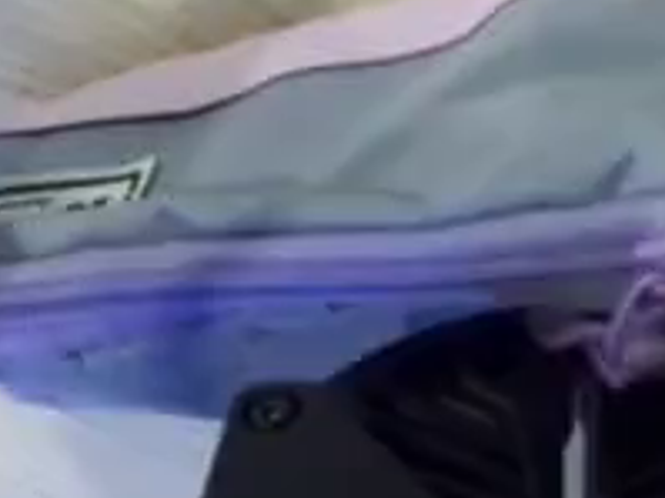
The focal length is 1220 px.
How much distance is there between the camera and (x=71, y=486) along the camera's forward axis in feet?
1.02

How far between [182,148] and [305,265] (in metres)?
0.05

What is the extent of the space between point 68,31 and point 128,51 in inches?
0.60

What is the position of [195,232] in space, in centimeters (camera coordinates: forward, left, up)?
(20.8, 2.2, 0.3)

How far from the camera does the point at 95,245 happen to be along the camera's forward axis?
208 mm

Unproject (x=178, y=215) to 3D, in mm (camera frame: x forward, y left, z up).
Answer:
(211, 25, 6)

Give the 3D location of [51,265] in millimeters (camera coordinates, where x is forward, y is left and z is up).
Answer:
(204, 43, -3)

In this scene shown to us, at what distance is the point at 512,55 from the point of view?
210 mm

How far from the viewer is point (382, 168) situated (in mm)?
204

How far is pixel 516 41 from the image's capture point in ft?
0.69

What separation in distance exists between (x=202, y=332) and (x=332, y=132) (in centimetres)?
4.2

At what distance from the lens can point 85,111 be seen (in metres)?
0.26

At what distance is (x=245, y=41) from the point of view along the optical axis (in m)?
0.26

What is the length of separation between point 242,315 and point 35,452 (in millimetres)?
128

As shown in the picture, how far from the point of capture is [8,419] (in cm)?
31.4

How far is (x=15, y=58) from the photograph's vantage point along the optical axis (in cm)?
30.0
